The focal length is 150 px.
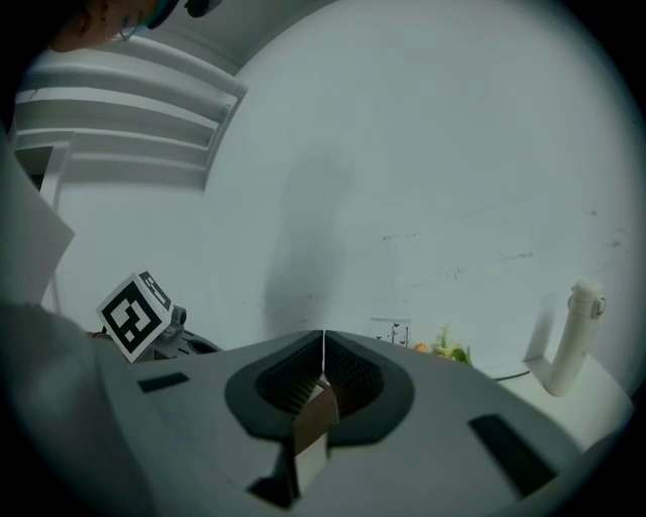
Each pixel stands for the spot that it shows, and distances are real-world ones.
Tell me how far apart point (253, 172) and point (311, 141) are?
26.4cm

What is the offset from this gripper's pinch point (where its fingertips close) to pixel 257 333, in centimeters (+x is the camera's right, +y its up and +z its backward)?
(-26.8, -27.4, -45.9)

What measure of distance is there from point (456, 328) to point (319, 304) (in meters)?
0.32

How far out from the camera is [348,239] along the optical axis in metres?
0.34

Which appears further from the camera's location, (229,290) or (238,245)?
(229,290)

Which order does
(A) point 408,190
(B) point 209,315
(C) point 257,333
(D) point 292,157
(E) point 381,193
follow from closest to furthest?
(A) point 408,190
(E) point 381,193
(D) point 292,157
(C) point 257,333
(B) point 209,315

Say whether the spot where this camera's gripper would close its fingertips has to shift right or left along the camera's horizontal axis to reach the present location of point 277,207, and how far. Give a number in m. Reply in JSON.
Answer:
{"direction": "left", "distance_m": 0.139}

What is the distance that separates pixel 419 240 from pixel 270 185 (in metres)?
0.46

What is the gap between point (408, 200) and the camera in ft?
0.89

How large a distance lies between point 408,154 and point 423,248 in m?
0.20

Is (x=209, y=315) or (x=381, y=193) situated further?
(x=209, y=315)

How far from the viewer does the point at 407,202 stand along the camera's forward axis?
0.897 ft

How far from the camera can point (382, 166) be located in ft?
0.96

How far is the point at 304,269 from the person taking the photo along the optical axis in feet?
1.36

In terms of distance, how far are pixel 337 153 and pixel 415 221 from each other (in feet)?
0.81

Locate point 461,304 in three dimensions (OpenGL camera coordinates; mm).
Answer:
(264, -94, -225)

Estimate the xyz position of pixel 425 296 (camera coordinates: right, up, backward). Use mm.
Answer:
(201, -81, -264)

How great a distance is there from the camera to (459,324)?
225mm

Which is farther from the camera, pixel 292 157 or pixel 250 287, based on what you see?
pixel 250 287

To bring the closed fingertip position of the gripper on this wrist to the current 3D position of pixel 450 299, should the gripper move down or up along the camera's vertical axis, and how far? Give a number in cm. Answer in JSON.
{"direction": "down", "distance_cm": 3.2}

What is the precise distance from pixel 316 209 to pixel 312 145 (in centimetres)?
19.0

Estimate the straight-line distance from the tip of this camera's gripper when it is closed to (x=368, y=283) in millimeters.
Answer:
243

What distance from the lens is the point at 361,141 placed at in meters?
0.31

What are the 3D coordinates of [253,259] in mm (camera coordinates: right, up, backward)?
(-257, -13, -530)

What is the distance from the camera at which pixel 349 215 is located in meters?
0.34

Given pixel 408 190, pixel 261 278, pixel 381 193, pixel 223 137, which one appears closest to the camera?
pixel 408 190

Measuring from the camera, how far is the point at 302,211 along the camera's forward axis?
1.330 ft
